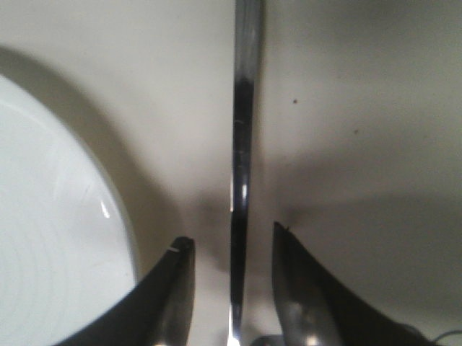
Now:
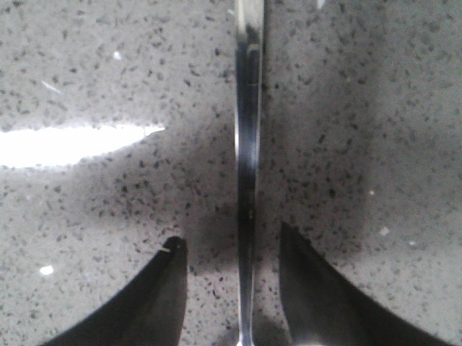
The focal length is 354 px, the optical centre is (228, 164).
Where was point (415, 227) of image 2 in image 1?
out of view
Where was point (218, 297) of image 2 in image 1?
out of view
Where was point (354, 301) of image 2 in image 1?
on the gripper
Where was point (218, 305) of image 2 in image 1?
out of view
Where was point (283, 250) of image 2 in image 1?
on the gripper
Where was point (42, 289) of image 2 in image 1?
out of view
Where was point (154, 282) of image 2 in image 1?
on the gripper
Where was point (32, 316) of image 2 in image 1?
out of view
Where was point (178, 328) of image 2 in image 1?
on the gripper
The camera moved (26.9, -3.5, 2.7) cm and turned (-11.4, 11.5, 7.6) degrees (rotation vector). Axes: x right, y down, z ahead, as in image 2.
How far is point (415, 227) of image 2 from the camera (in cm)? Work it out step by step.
Same point in image 1: out of view, so can't triangulate
Estimated depth ≈ 13.5 cm
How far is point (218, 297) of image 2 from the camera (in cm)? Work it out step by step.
Same point in image 1: out of view, so can't triangulate
Estimated depth ≈ 13.9 cm
